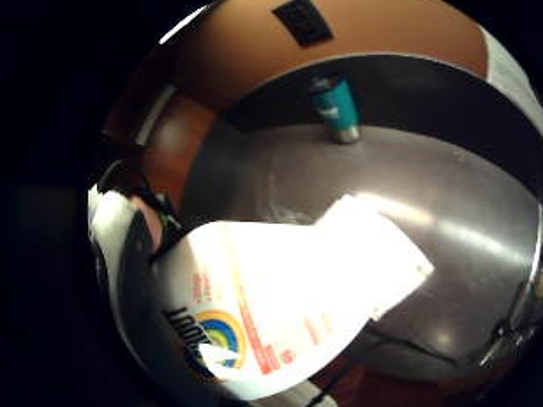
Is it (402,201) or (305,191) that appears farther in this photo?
(305,191)

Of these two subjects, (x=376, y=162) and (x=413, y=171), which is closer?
(x=413, y=171)

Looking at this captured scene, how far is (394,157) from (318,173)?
226 mm

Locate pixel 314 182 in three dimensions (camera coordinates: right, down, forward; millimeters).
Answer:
(128, -65, 387)

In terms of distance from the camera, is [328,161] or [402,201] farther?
[328,161]

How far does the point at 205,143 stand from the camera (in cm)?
91.0

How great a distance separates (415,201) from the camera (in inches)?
7.29

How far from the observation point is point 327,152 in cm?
38.8

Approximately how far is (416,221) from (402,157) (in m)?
0.17

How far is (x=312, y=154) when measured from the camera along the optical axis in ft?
1.39

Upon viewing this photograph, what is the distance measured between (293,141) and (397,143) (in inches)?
14.94

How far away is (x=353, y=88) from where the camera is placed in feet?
0.75

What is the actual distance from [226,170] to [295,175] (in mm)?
484

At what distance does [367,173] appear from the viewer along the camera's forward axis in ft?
0.93

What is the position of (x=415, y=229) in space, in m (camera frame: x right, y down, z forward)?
(0.299, 0.058, 0.173)

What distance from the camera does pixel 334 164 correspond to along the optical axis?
0.36m

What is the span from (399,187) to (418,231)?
11.4 centimetres

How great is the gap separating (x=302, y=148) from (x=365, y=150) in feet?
0.75

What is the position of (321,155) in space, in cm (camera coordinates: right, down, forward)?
(15.7, -15.7, 39.7)

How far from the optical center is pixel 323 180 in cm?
36.7

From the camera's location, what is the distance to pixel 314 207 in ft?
1.18
